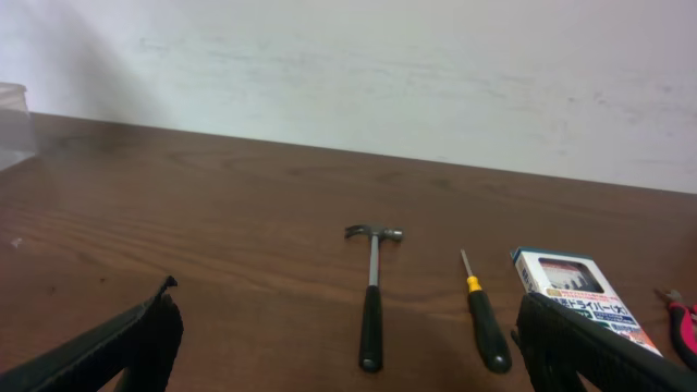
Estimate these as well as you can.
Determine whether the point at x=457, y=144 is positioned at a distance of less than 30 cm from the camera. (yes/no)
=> no
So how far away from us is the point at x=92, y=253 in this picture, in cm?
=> 35.2 cm
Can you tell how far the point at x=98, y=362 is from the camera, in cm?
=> 6.7 cm
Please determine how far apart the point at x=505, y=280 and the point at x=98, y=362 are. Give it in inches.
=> 14.7 in
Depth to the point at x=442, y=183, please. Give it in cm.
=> 54.6 cm
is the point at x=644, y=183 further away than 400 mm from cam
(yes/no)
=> yes
